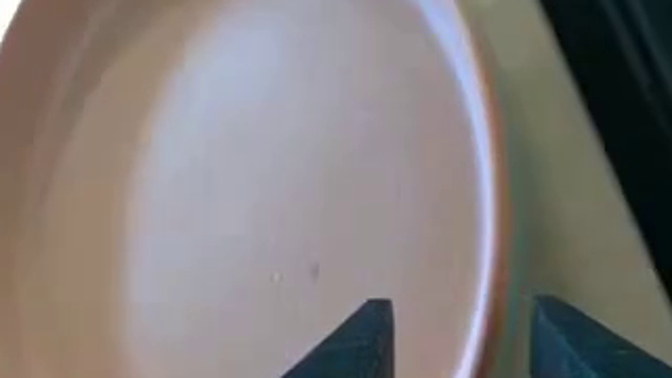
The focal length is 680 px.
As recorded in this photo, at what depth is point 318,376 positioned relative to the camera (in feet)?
0.250

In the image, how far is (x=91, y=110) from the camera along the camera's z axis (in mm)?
229

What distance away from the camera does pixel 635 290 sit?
0.457ft

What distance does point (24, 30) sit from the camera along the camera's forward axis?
8.72 inches

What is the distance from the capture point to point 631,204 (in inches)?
4.48

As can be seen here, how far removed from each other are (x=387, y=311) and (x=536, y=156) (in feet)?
0.238

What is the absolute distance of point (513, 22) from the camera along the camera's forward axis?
15.9 centimetres

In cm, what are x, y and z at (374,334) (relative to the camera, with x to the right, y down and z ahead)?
(0.5, 1.9, 8.8)

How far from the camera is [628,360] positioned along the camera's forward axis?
0.255ft

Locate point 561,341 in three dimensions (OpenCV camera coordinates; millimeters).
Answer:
(29, 20, 85)

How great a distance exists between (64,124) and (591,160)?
0.170 m

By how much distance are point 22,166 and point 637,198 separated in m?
0.197

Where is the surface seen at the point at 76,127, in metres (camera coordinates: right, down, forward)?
(-0.084, -0.020, 0.231)

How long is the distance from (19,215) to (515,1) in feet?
0.568

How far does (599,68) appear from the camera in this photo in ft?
0.390

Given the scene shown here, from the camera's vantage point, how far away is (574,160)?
0.149 meters
